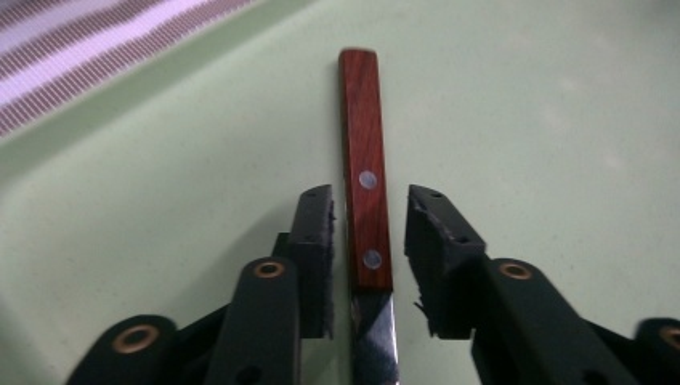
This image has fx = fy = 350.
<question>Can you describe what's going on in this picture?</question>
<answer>Two black gripper fingers are positioned on either side of a utensil with a reddish-brown handle and a shiny metal end. It rests on a smooth, pale green surface. A striped purple and white material shows in the upper left corner.</answer>
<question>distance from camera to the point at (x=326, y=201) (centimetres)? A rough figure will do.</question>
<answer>9 centimetres.</answer>
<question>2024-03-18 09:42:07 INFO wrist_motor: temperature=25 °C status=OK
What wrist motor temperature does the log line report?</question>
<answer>25 °C</answer>
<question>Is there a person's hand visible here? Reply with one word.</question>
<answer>No</answer>
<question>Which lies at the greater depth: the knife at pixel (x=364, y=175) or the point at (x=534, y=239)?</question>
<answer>The point at (x=534, y=239).</answer>
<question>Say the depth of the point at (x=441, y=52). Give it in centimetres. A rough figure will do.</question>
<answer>16 centimetres.</answer>
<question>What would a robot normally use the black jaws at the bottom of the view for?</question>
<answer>Gripping and picking things up.</answer>
